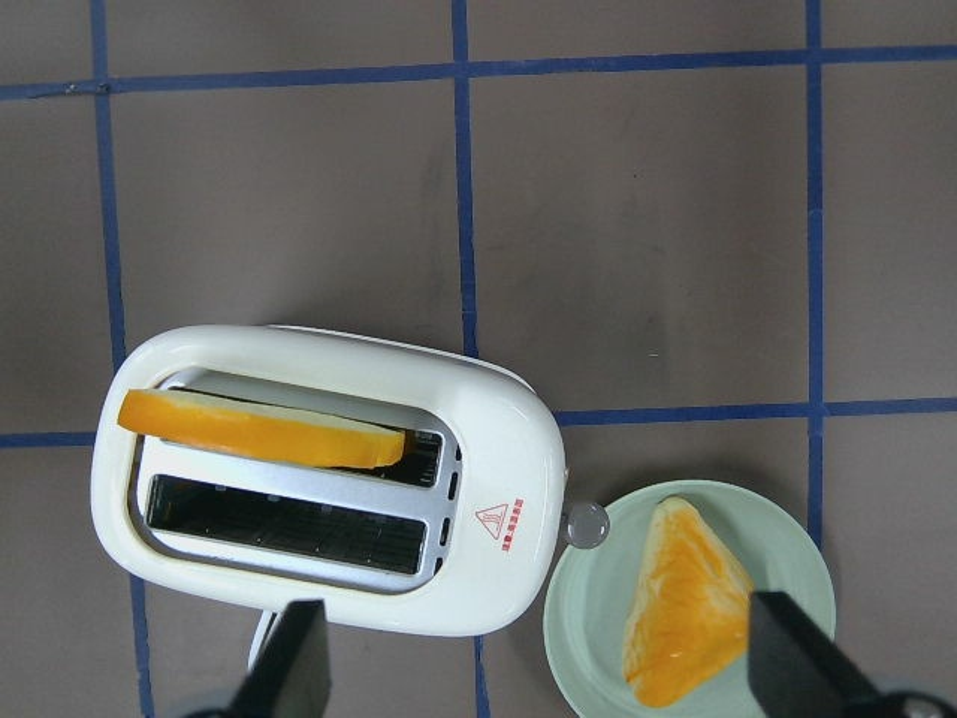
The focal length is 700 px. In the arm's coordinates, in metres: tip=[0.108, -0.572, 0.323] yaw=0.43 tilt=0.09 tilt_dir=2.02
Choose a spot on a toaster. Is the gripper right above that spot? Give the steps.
Toaster: at (434, 545)
Going straight down, the gripper lands at: (509, 477)
Offset right in the picture ≈ -0.037 m
Offset up in the picture ≈ -0.032 m
Picture right, in the arm's axes = (cos(yaw), sin(yaw)) = (cos(0.43), sin(0.43)) = (0.909, 0.417)
Picture up, in the arm's axes = (-sin(yaw), cos(yaw)) = (-0.417, 0.909)
Move = offset right × picture right + offset up × picture up = -0.037 × (0.909, 0.417) + (-0.032) × (-0.417, 0.909) = (-0.020, -0.045) m
New position = tip + move = (0.108, -0.572) + (-0.020, -0.045) = (0.088, -0.617) m
Distance to move = √((-0.020)² + (-0.045)²) = 0.049 m
Lined up (within 0.02 m)? 0.049 ≥ 0.02, so no
